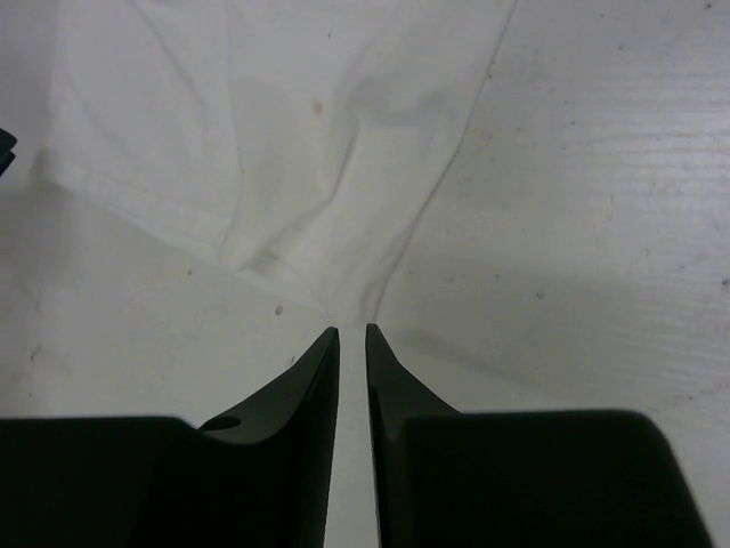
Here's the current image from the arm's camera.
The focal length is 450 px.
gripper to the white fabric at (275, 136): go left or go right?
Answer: Left.
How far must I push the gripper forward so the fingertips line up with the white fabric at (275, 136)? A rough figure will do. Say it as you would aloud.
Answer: Twelve centimetres.
